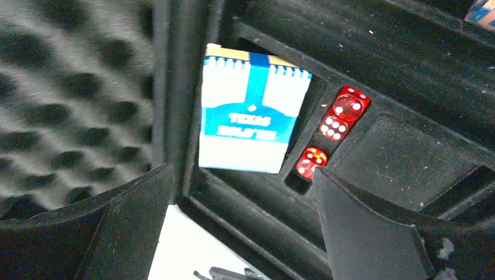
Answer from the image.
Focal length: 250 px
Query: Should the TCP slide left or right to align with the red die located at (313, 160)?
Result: right
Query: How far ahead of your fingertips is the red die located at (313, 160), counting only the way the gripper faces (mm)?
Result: 29
